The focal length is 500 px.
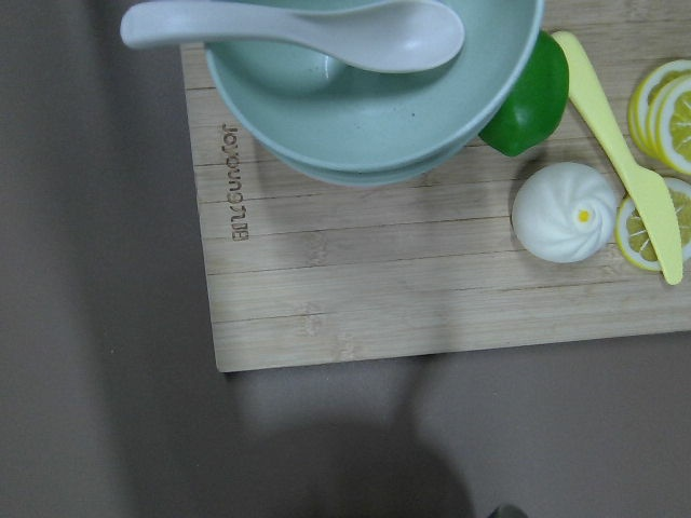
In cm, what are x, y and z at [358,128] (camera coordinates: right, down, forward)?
(0.6, -6.4, 24.7)

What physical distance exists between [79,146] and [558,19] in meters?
0.306

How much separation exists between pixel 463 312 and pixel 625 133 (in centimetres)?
15.3

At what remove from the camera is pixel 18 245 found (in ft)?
1.038

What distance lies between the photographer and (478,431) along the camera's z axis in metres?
0.345

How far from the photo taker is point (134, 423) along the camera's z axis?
335mm

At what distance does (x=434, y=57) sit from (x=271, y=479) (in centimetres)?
28.6

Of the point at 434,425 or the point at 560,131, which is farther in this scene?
the point at 434,425

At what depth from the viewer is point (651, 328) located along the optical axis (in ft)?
1.092

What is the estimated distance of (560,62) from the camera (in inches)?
10.55

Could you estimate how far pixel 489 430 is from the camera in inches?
13.57

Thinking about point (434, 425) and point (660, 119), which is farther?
point (434, 425)

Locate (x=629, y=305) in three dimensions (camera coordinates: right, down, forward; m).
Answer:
(0.188, 0.032, 0.330)

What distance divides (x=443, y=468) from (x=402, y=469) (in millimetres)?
29

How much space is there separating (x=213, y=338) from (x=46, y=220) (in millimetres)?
128

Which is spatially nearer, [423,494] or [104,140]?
[104,140]

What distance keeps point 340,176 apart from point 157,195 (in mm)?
152

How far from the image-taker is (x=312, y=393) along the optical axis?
33.7 centimetres

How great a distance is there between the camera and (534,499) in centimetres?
35.3

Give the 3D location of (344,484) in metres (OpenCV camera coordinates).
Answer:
(-0.001, 0.157, 0.346)

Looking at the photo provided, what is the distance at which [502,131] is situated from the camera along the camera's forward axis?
0.276 meters
